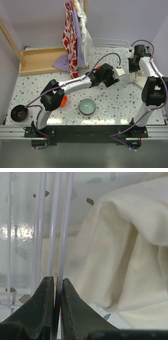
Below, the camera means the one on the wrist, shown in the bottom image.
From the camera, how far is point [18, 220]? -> about 22 cm
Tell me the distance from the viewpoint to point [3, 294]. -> about 25 cm
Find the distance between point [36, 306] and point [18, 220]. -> about 14 cm
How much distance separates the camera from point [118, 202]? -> about 14 cm
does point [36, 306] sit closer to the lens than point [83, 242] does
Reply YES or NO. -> YES
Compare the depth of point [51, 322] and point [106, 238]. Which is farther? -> point [106, 238]
